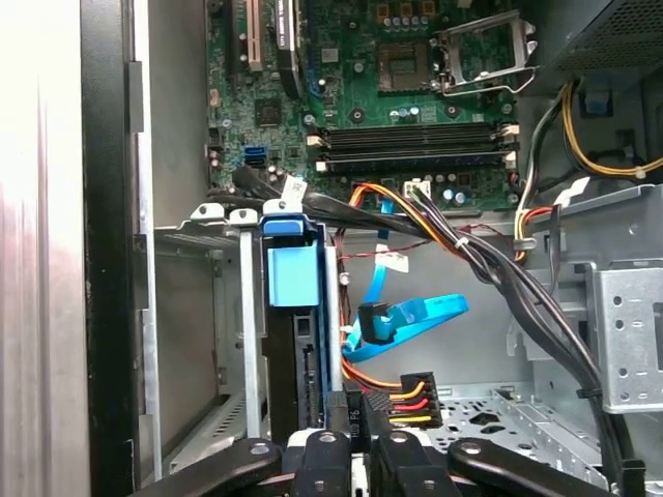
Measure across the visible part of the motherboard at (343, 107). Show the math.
Real size ≈ 24.4 cm
Edges: (209, 107), (515, 107)
Apparent size = 515 - 209 = 306 px
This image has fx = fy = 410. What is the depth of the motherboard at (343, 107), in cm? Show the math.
Distance = focal length * real size / apparent size = 410 * 24.4 / 306 = 32.7 cm
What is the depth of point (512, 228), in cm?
32.4
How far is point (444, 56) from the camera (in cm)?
32.0
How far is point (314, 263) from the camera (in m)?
0.184
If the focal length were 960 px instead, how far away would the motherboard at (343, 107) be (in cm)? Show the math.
Distance = focal length * real size / apparent size = 960 * 24.4 / 306 = 76.5 cm
